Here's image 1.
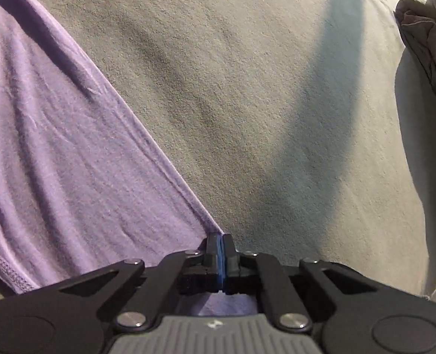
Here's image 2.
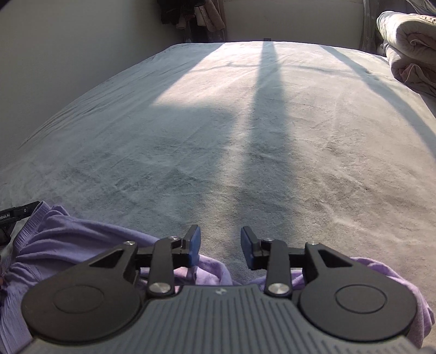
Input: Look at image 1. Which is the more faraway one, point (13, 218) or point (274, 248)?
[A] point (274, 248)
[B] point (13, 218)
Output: [A]
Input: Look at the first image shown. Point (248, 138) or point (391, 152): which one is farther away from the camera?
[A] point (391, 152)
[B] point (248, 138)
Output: [A]
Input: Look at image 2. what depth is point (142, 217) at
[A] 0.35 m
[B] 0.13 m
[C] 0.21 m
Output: [C]
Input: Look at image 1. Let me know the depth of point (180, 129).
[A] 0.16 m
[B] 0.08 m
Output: [A]
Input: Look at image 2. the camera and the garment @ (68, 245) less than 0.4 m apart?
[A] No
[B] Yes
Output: [B]
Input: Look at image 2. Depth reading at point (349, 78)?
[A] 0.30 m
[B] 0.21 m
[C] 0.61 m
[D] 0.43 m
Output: [D]
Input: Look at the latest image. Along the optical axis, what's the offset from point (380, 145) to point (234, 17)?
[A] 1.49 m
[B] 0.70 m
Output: [A]
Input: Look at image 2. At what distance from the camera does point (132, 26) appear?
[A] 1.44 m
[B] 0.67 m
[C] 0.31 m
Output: [A]
